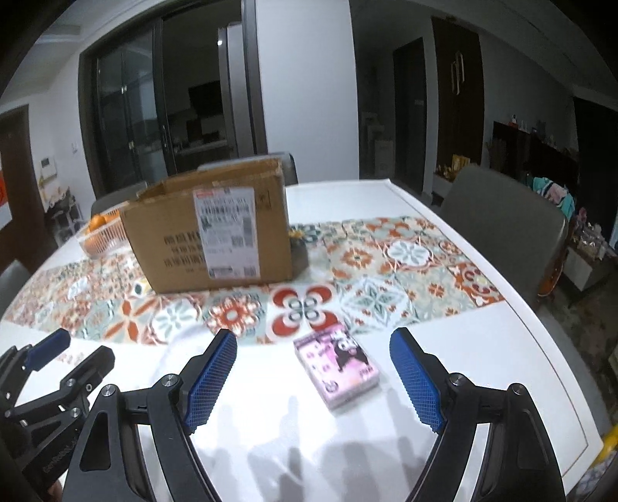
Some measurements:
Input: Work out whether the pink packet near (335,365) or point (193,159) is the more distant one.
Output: Point (193,159)
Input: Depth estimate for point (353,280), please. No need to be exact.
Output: 330 millimetres
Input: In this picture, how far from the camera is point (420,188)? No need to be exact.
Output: 2714 millimetres
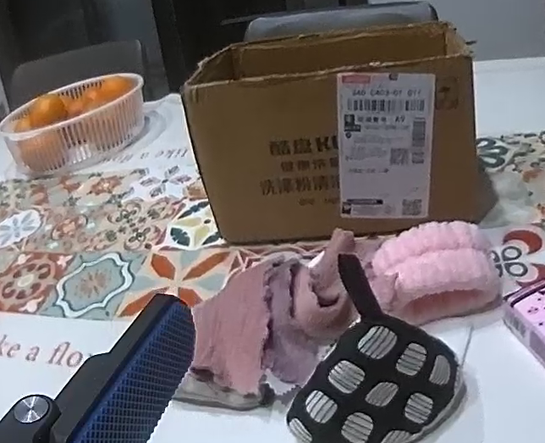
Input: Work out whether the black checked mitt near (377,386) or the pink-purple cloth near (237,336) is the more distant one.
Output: The pink-purple cloth
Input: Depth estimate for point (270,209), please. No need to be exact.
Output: 454 millimetres
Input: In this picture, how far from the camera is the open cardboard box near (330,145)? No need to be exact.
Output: 409 millimetres
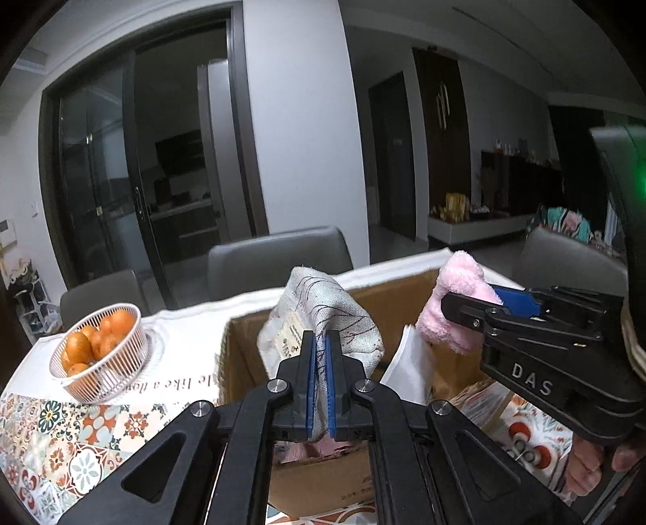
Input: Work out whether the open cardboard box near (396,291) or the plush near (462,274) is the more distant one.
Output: The open cardboard box
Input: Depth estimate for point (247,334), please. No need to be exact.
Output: 217 millimetres
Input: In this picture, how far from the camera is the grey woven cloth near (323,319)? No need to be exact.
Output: 122 millimetres
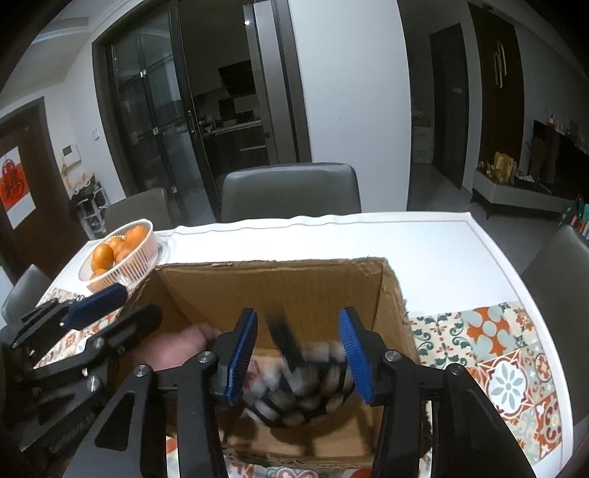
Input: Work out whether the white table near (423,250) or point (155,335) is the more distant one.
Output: The white table near (423,250)
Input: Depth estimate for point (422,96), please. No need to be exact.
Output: 2291 millimetres
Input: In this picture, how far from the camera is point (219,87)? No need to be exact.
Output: 2576 millimetres
